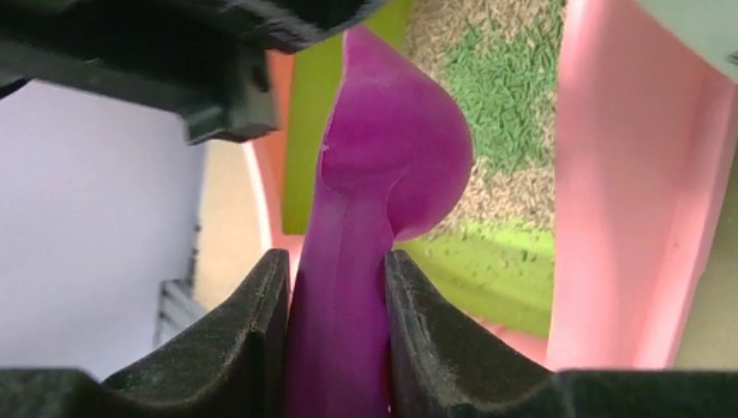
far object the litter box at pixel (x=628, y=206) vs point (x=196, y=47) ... The litter box at pixel (x=628, y=206)
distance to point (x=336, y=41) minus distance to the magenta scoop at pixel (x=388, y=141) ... 27.0 centimeters
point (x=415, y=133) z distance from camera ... 18.0 centimeters
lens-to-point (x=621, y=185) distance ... 23.3 centimeters
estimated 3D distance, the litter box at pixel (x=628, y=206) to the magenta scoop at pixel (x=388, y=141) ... 11.4 centimeters
